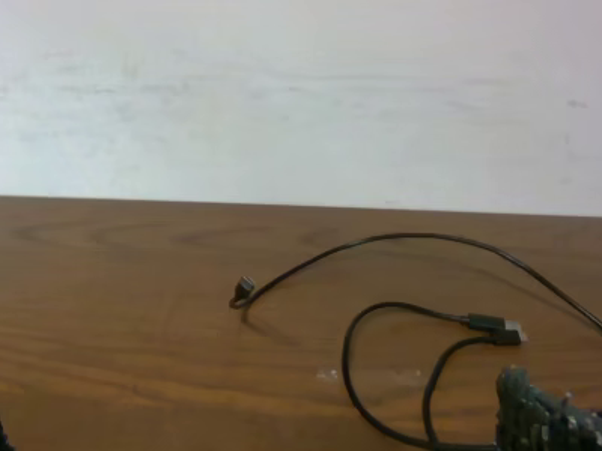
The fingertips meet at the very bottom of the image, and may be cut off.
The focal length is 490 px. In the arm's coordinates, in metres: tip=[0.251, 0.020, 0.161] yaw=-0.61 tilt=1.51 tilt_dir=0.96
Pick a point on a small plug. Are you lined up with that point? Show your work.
Small plug: pixel (244, 293)
Going straight down, the gripper lands: below the picture
Gap right in the picture ≈ 0.005 m
Gap up in the picture ≈ 0.314 m
Picture right, in the arm's axes = (cos(yaw), sin(yaw)) = (cos(-0.61), sin(-0.61)) = (0.820, -0.573)
Picture up, in the arm's axes = (-sin(yaw), cos(yaw)) = (0.573, 0.820)
Move = gap right * picture right + gap up * picture up = 0.005 * (0.820, -0.573) + 0.314 * (0.573, 0.820) = (0.184, 0.255) m
New position = tip + move = (0.251, 0.020) + (0.184, 0.255) = (0.435, 0.275) m
Distance to move = sqrt(0.184^2 + 0.255^2) = 0.314 m
Lined up (within 0.02 m)? 0.314 >= 0.02, so no
